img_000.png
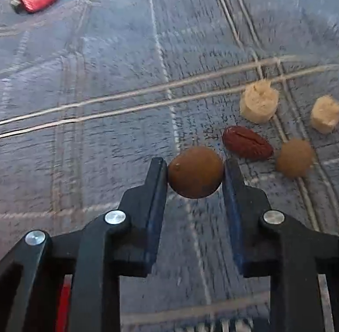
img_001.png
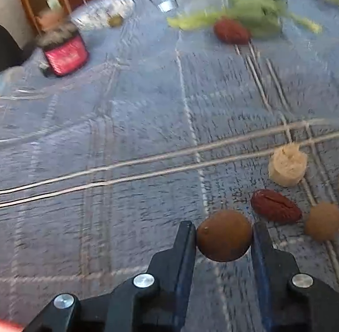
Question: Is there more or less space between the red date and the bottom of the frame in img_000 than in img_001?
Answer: More.

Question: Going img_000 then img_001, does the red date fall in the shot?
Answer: Yes.

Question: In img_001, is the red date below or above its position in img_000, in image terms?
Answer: Below.

